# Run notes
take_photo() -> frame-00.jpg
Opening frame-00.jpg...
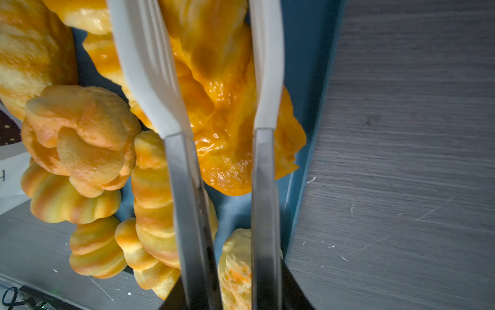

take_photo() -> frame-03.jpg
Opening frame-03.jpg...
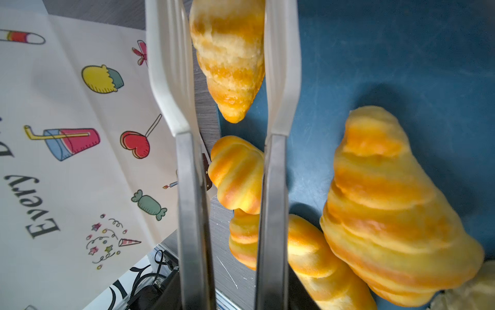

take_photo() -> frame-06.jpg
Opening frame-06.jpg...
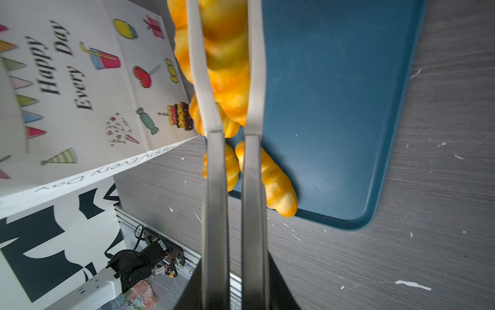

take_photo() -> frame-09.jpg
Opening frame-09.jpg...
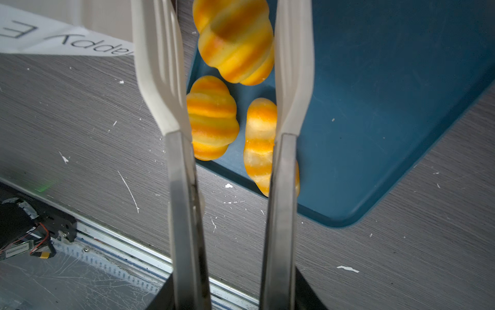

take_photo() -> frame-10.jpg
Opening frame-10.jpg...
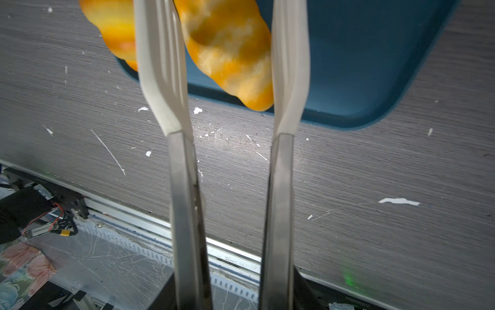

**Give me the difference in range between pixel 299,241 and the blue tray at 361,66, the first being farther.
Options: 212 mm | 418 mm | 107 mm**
107 mm

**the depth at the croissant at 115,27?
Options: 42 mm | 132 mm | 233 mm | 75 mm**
132 mm

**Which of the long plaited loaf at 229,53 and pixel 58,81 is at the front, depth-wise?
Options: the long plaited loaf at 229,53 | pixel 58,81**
the long plaited loaf at 229,53

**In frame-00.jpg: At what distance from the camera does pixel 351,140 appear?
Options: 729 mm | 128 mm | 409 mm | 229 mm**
128 mm

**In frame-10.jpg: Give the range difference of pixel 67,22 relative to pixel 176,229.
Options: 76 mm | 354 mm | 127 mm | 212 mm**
127 mm

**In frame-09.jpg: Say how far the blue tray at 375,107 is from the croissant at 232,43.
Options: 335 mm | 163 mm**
163 mm

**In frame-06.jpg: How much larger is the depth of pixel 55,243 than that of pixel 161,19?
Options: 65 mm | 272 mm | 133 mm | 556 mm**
272 mm

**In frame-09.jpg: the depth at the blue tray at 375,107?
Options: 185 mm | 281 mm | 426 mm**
185 mm

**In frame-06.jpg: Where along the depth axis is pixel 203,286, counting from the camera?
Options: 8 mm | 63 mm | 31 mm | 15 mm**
63 mm

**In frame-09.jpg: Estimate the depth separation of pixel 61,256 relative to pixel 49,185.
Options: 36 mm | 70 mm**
70 mm

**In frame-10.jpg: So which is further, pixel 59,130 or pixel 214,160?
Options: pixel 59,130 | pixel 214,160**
pixel 59,130

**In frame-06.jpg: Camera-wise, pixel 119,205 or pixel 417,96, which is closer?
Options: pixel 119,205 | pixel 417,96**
pixel 417,96

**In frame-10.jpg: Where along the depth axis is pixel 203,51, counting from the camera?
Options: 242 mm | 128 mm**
128 mm

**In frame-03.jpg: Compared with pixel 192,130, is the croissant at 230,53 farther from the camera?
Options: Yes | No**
Yes

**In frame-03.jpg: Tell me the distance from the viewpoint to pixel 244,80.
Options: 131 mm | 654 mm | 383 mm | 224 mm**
131 mm

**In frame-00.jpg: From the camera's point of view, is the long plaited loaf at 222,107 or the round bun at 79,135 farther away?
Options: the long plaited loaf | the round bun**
the round bun

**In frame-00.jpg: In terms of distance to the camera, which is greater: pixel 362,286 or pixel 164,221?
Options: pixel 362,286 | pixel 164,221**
pixel 362,286

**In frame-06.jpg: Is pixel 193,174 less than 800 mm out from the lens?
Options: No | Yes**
Yes

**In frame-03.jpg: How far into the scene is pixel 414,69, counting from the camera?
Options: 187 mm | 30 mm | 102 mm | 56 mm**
102 mm

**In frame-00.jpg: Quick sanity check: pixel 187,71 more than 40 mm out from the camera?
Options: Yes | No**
Yes

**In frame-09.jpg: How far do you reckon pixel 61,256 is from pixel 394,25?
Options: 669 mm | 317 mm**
669 mm

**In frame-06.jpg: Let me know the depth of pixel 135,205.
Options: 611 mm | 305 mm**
611 mm

